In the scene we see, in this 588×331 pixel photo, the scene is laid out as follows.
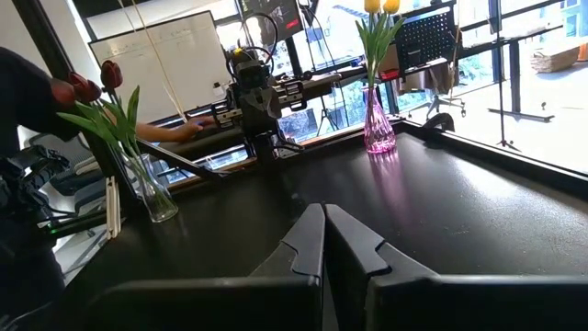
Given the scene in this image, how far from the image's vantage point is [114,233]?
0.64 metres

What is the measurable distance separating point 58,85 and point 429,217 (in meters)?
0.63

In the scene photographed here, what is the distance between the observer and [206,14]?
2.90 metres

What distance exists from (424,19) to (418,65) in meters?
0.32

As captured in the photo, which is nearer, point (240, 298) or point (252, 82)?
point (240, 298)

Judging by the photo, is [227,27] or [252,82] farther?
[227,27]

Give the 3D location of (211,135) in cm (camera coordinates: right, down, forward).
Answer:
(-32.4, -11.2, 108.8)

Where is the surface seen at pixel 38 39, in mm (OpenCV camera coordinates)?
(-539, -261, 607)

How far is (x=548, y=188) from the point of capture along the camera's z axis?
39.2 centimetres

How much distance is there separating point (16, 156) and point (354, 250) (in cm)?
88.2

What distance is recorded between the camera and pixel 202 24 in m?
2.90

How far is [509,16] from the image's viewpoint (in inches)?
136.54

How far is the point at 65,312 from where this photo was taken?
0.42 metres

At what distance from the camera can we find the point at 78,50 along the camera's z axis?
118.61 inches

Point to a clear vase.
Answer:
(151, 195)

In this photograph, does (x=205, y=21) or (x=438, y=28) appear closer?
(x=438, y=28)

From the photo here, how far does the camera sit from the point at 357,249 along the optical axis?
71mm

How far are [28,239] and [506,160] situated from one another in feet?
3.39
